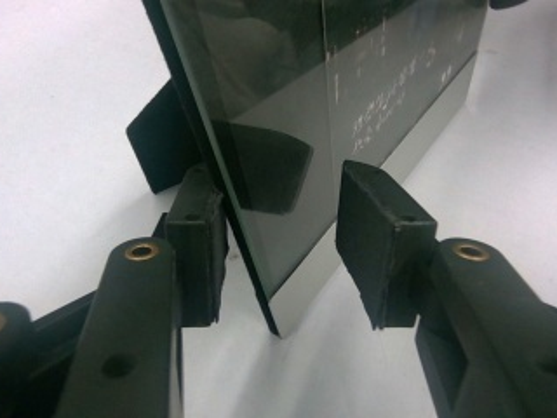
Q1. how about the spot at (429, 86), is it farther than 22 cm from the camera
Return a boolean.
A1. False

